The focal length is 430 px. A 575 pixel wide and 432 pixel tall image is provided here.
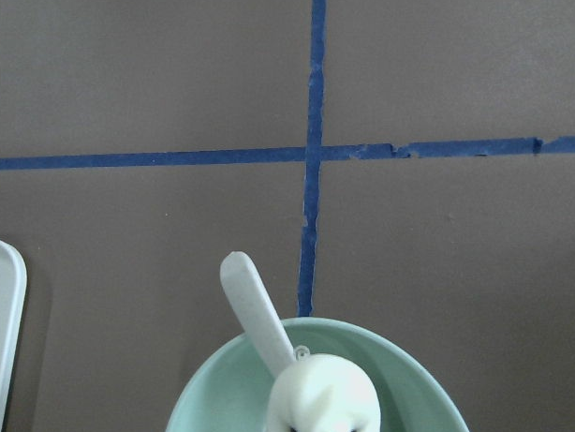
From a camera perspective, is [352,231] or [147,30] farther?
[147,30]

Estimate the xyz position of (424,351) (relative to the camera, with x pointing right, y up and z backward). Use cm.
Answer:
(7.3, -7.3, -23.2)

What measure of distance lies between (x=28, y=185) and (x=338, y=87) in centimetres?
24.3

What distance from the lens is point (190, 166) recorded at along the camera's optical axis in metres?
0.30

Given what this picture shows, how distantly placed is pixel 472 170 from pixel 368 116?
70 mm

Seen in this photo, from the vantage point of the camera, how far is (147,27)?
0.34 meters

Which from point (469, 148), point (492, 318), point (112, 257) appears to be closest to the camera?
point (492, 318)

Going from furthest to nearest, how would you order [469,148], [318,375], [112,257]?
1. [112,257]
2. [469,148]
3. [318,375]

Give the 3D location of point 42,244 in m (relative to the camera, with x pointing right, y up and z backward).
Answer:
(-0.177, -0.020, -0.312)

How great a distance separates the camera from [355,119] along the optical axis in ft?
0.90

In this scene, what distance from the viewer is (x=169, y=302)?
10.87 inches

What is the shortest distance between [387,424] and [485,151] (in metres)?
0.16

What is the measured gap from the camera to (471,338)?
228 mm

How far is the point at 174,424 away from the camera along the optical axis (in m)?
0.20

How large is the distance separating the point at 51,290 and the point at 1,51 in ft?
0.74

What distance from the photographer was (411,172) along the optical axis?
25.8 cm

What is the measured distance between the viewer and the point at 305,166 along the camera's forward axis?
0.28 meters

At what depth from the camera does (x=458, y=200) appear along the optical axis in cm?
24.7

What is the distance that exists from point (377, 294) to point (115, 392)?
174 mm

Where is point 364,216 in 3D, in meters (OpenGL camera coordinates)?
(0.046, -0.001, -0.258)

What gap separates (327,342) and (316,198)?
0.314 feet

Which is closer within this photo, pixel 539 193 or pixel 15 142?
pixel 539 193

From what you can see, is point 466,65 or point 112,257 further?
point 112,257
